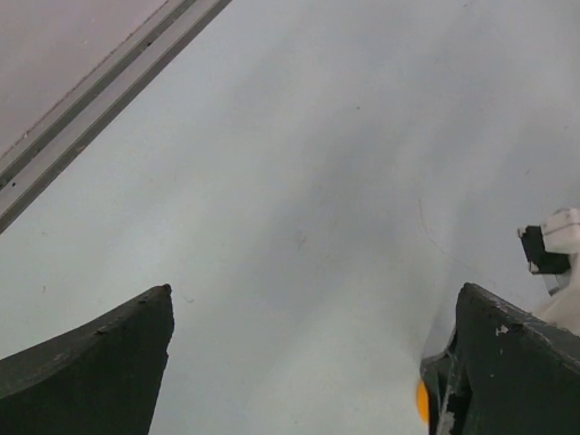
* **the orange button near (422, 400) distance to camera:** 352 millimeters.
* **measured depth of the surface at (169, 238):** 363 millimeters.
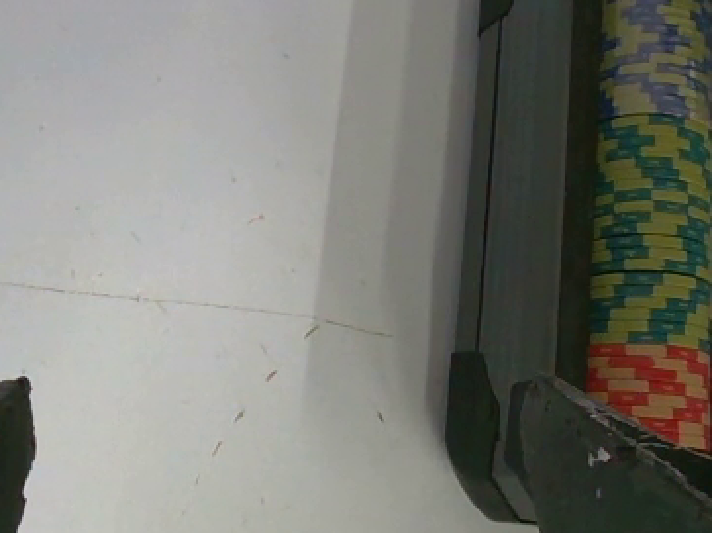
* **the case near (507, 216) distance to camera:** 263 millimeters.
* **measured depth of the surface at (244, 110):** 258 millimeters.
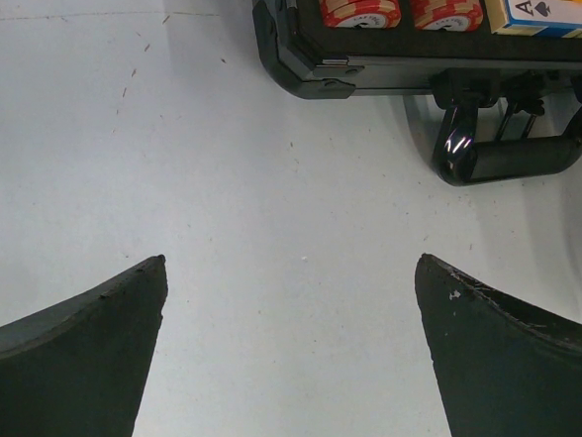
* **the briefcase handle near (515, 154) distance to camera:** 268 millimeters.
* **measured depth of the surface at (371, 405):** 236 millimeters.
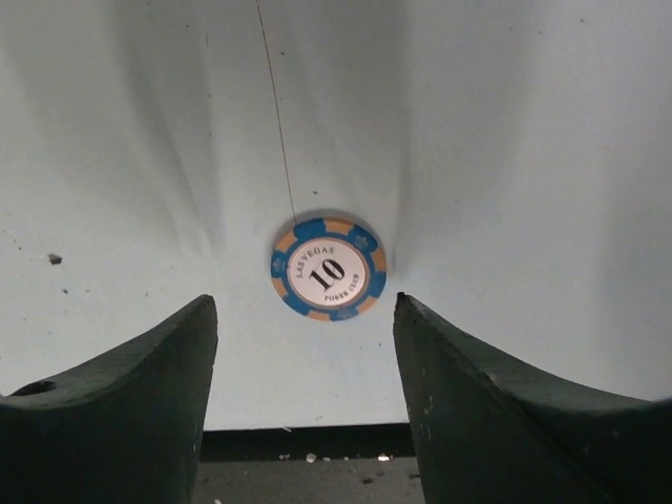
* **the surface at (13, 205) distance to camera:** 154 millimeters.
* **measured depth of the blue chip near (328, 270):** 157 millimeters.
